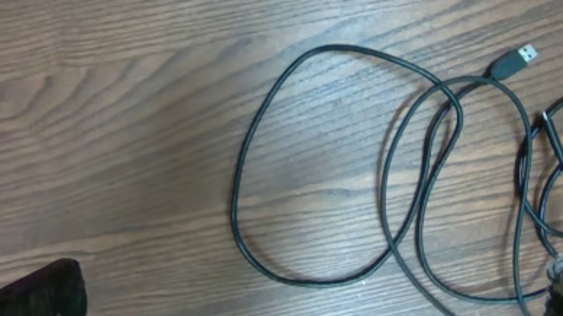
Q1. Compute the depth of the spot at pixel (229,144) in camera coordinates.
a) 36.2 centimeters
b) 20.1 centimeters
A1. a) 36.2 centimeters

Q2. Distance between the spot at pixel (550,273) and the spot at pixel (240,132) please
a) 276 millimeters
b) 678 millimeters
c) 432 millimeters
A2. a) 276 millimeters

